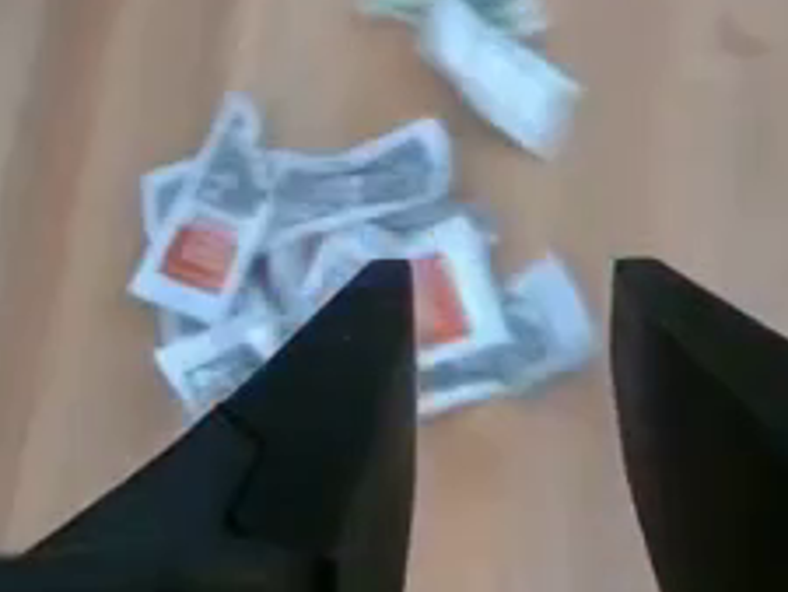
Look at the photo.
Q1. how long is the thin white packet at (190, 278)
In inches, please. Round it.
A1. 2in

Q2. Camera distance of the thin white packet at (190, 278) in inches? Round it.
A2. 12in

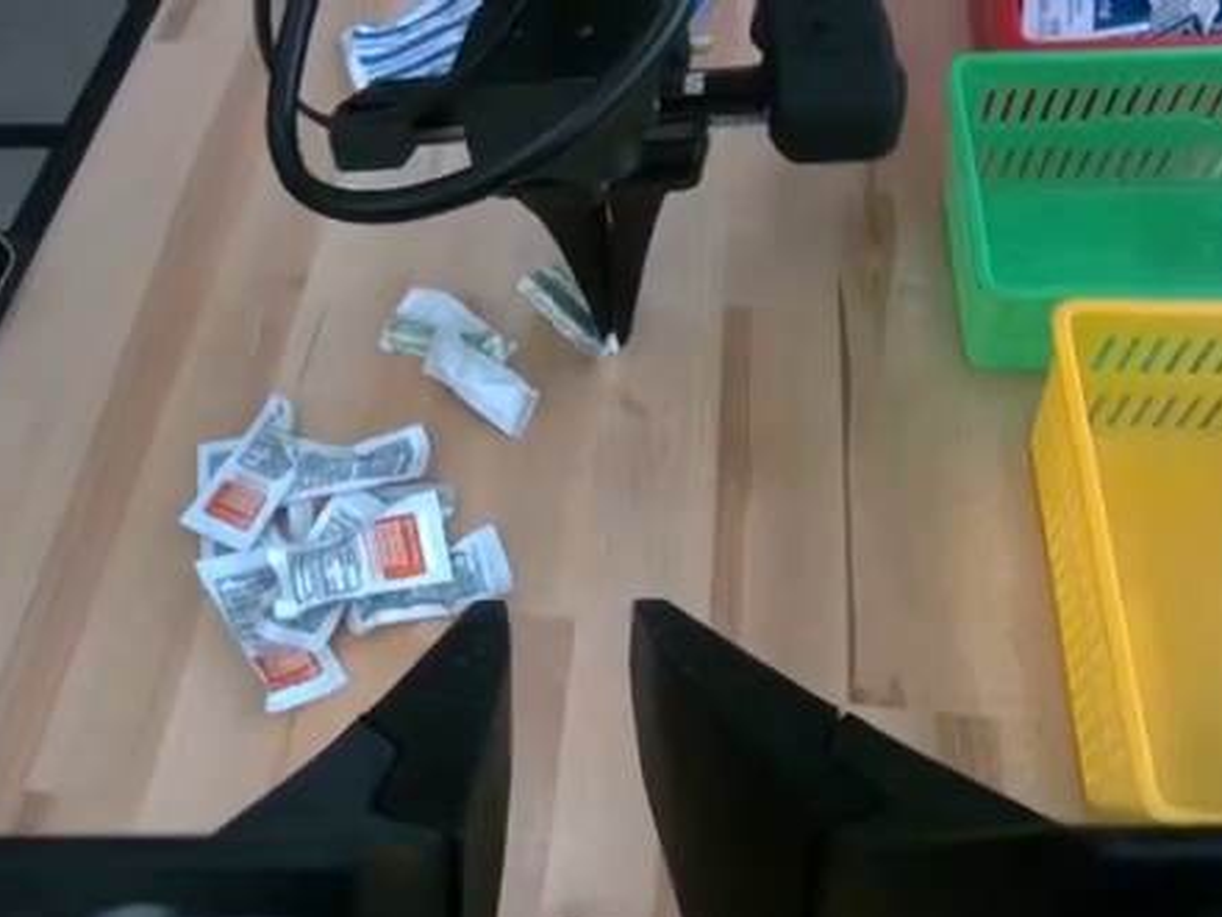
Q3. how long is the white strip packet at (245, 490)
In inches, please. Round it.
A3. 2in

Q4. Camera distance of the thin white packet at (387, 557) in inches? Round it.
A4. 12in

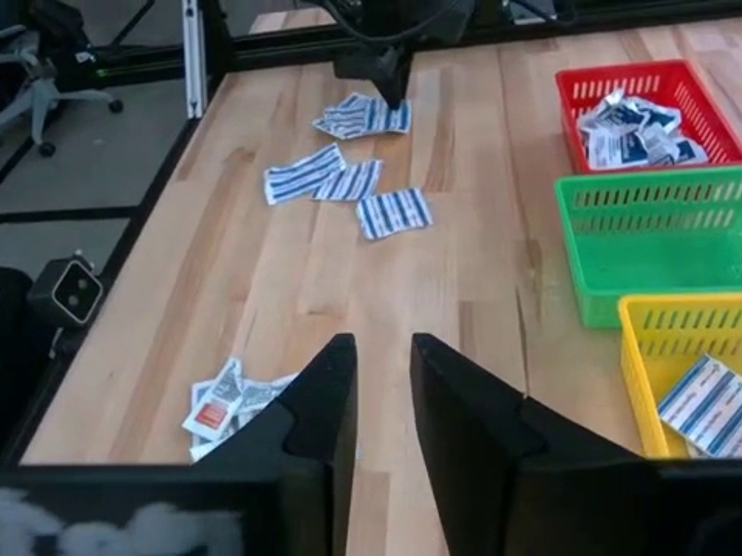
Q5. how long is the white packet at (214, 411)
In inches, please. Round it.
A5. 2in

Q6. Camera distance of the knuckle bandage packet at (731, 422) in inches? Round it.
A6. 11in

